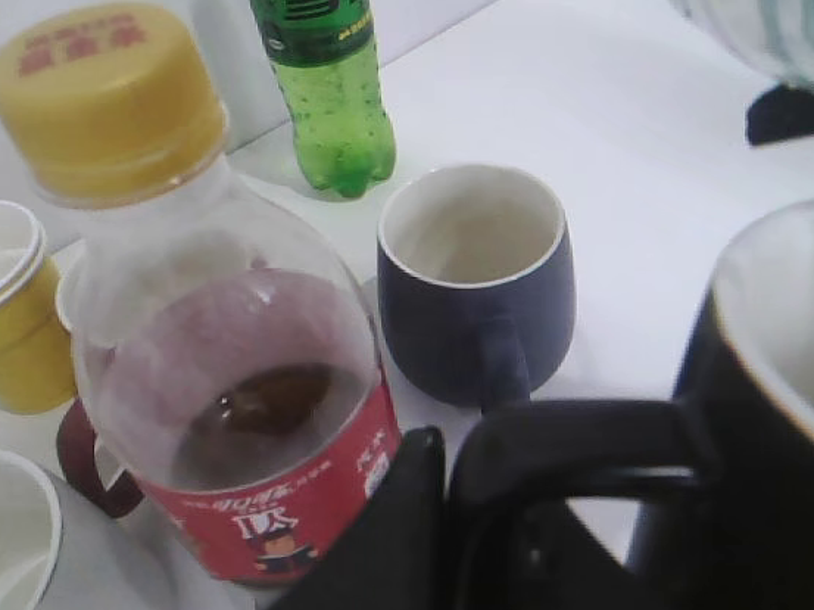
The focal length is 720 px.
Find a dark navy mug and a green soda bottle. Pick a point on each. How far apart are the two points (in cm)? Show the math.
Dark navy mug: at (474, 286), depth ≈ 25.5 cm
Green soda bottle: at (327, 64), depth ≈ 37.2 cm
Gap in the image plane ≈ 13.5 cm
Depth gap = 37.2 - 25.5 = 11.7 cm
Straight-line distance = √(gap in the image plane² + depth gap²) = √(13.5² + 11.7²) = 17.9 cm
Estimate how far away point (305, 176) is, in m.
0.45
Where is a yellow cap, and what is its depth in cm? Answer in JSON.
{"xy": [111, 102], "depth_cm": 10.4}
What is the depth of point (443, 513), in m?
0.09
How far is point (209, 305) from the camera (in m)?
0.14
